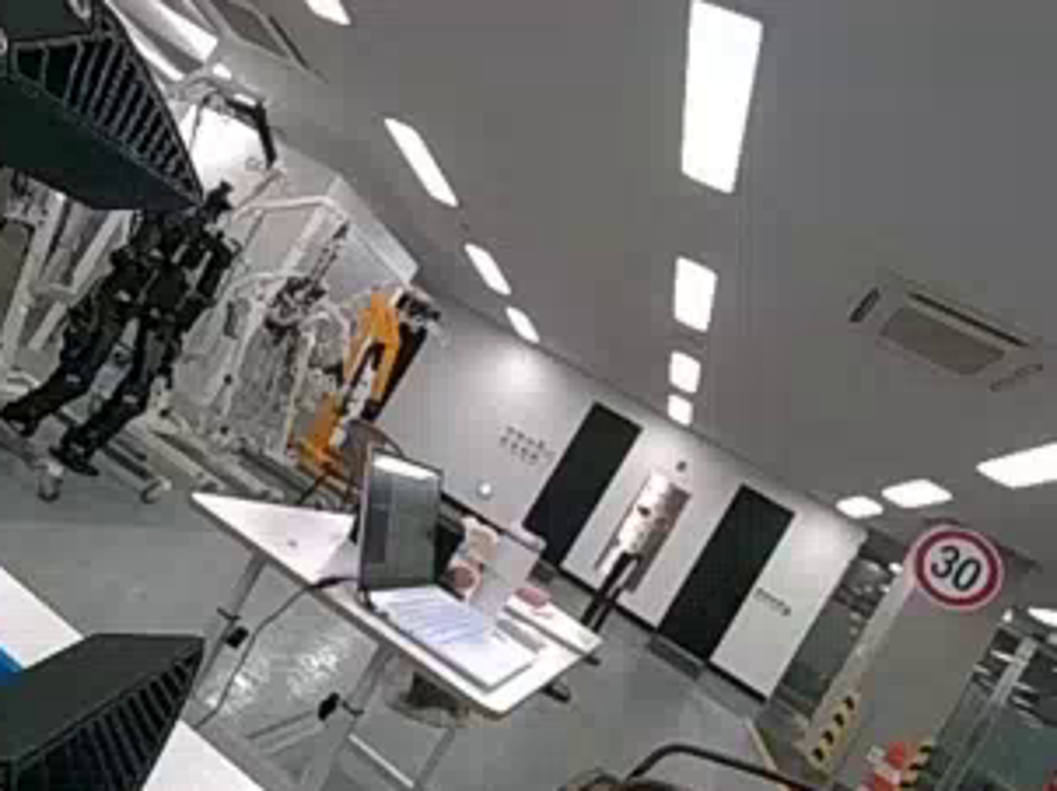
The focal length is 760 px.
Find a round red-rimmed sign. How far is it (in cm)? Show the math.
Pixel: (957, 558)
Edges: (915, 570), (1002, 570)
Apparent size = 1002 − 915 = 87 px
Real size ≈ 48.3 cm
Distance from the camera = focal length × real size ÷ apparent size = 760 × 48.3 ÷ 87 = 421.9 cm
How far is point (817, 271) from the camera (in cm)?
405.1
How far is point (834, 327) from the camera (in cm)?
455.3
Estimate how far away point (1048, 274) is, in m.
3.015
